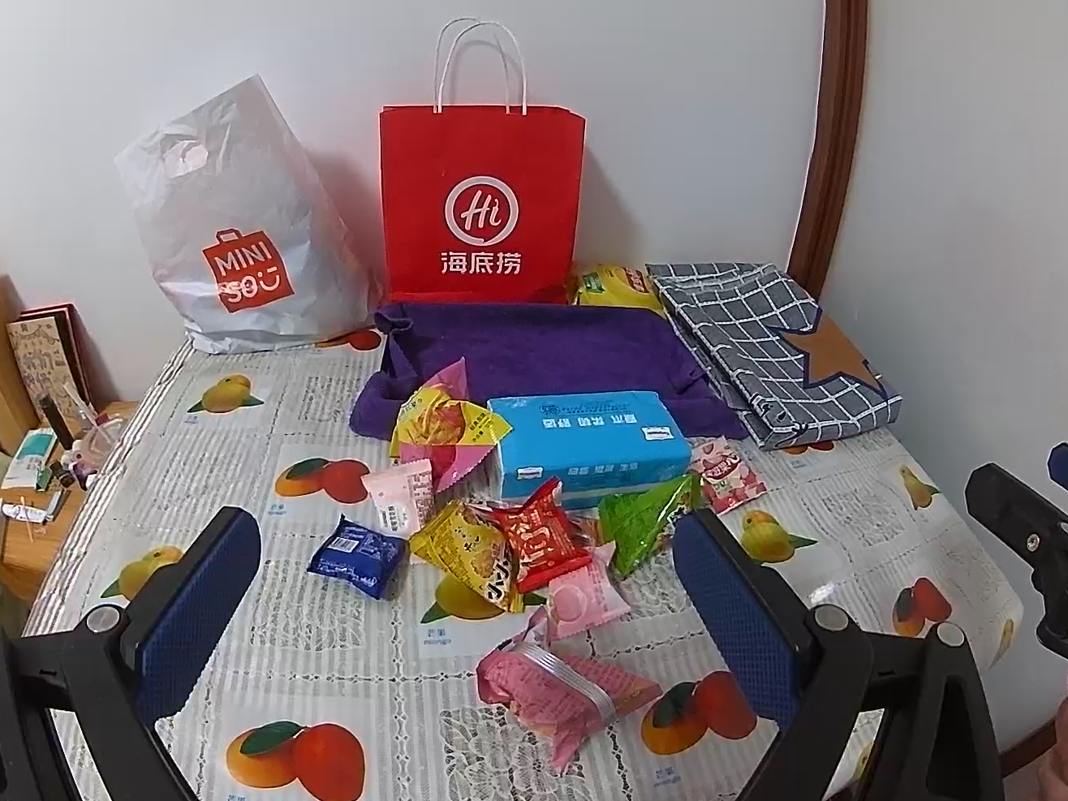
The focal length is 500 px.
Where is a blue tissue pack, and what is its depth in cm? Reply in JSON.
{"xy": [600, 441], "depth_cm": 36.7}
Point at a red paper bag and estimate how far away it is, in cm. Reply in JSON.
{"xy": [478, 185], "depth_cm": 53.3}
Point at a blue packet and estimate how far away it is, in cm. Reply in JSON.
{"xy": [356, 555], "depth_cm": 32.0}
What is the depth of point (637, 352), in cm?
57.1
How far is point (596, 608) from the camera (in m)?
0.28
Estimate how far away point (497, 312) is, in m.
0.61
